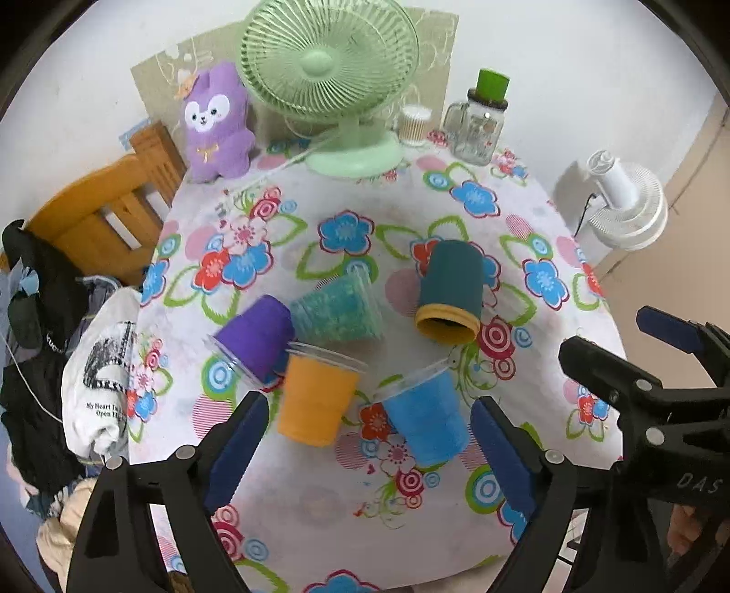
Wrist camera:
What is the longest measurement of the green glitter cup at (341,311), in centimeters? Round it. Format: JSON
Answer: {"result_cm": 8}
Planning a pinch grasp on the green glitter cup at (341,311): how wide is it, in centimeters? Round it. Format: JSON
Answer: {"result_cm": 6}
How wide is the orange cup at (320,382) from the gripper's point of view, in centimeters? Round it. Format: JSON
Answer: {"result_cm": 6}
